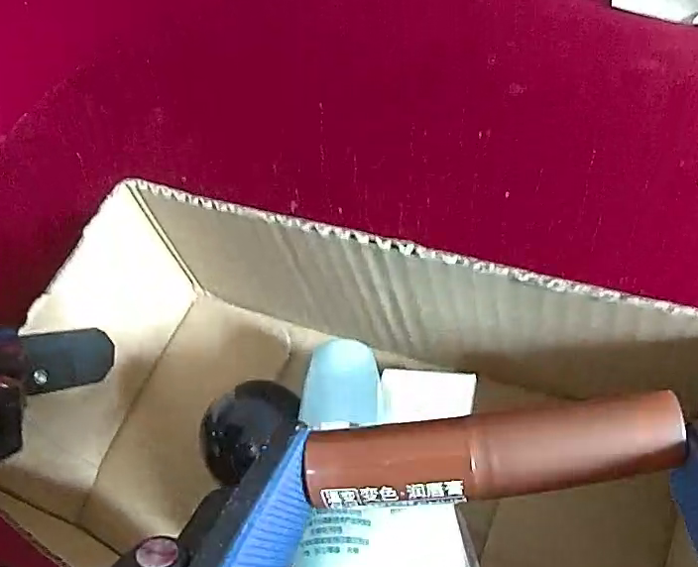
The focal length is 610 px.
- Please identify which of the open cardboard box near (x=411, y=277) and the brown lip-balm tube near (x=496, y=455) is nearest the camera.
- The brown lip-balm tube.
- Please identify which of the point at (x=42, y=403) and the point at (x=693, y=560) is nearest the camera.
- The point at (x=693, y=560).
- Please identify which of the point at (x=236, y=156) and the point at (x=73, y=114) is nearest the camera.
- The point at (x=236, y=156).
- Please identify which of the point at (x=177, y=260) and the point at (x=609, y=83) is nearest the camera.
- The point at (x=177, y=260).
